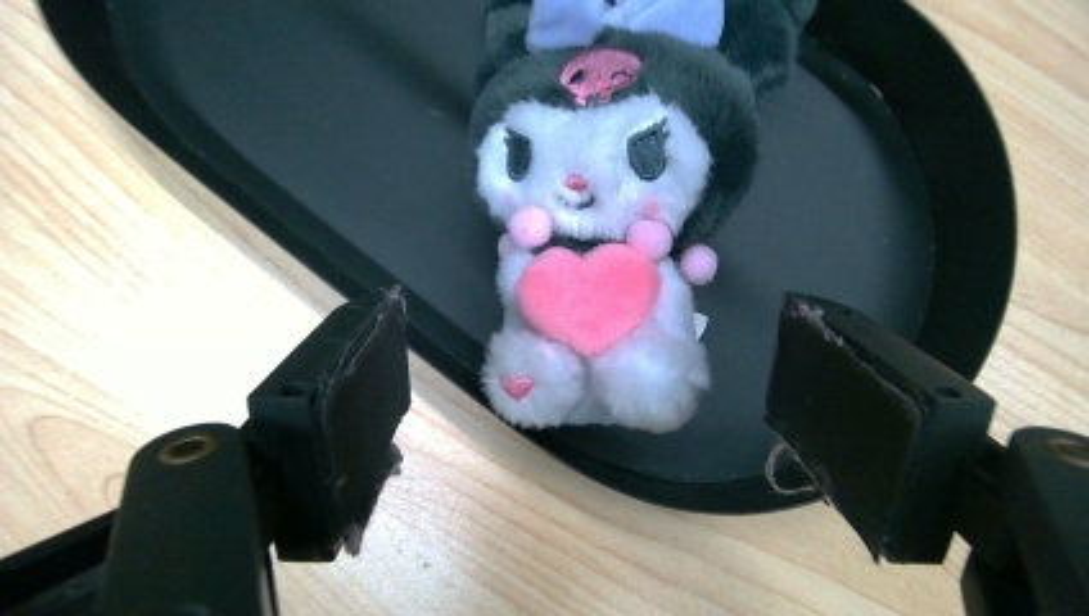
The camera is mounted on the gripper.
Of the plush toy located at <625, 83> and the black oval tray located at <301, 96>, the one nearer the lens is the plush toy.
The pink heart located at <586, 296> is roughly 2.8cm across.
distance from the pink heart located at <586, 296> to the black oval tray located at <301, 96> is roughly 12.2cm
